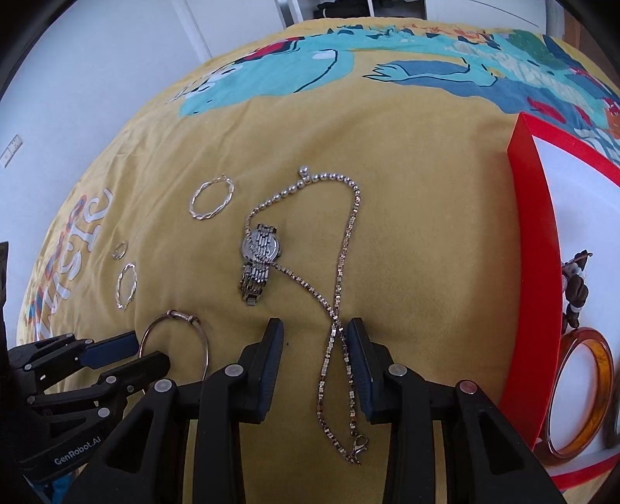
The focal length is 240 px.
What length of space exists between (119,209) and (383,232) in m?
0.288

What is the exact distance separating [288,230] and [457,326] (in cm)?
10.1

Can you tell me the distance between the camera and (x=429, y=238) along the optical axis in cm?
11.0

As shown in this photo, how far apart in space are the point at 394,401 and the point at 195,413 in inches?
2.59

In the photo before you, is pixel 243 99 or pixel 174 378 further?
pixel 243 99

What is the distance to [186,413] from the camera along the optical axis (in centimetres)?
6.0

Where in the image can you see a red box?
(539, 271)

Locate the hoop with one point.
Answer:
[182,315]

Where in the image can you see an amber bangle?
(581, 392)

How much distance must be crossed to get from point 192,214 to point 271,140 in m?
0.086

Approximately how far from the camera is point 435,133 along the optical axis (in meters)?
0.140

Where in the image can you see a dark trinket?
(577,287)

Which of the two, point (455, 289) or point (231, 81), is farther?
point (231, 81)

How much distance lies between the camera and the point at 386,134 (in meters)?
0.149

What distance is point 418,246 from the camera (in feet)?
0.359

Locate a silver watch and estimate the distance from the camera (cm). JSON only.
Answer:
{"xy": [259, 256], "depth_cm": 13.1}

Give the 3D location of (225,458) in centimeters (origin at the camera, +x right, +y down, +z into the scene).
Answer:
(-2.2, 4.6, 4.0)

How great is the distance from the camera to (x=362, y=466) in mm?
77

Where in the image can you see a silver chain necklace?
[347, 227]

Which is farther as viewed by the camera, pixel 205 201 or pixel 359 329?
pixel 205 201

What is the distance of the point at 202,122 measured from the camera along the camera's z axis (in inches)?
9.38

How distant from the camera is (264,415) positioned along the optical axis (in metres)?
0.065

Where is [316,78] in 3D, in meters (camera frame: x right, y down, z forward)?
(0.001, -0.229, 0.229)
